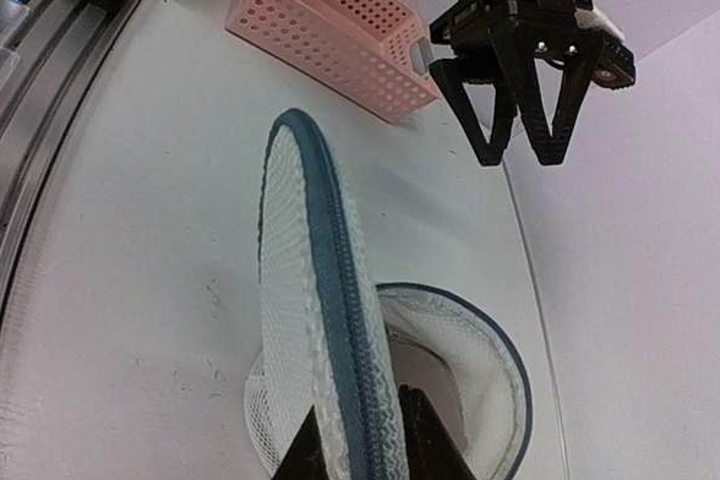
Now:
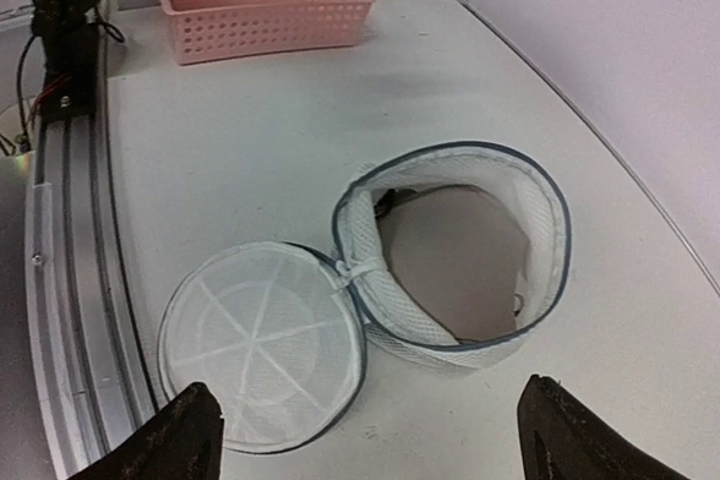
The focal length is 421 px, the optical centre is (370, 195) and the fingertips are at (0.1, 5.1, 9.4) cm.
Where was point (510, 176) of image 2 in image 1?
[493, 379]
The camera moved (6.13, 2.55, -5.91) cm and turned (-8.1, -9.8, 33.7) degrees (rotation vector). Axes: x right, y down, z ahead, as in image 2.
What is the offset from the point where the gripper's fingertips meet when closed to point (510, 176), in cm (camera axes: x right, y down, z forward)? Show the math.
Same point in image 1: (493, 379)
Lens distortion: too large to triangulate
Estimated depth ≈ 30.4 cm
Right of the camera ≈ 10.5 cm
Down from the camera ≈ -1.4 cm
From the fingertips = (right, down, depth) − fingertips = (10.5, -1.4, 30.4) − (0.1, 5.1, 9.4) = (10.4, -6.5, 21.0) cm
Between the fingers? no
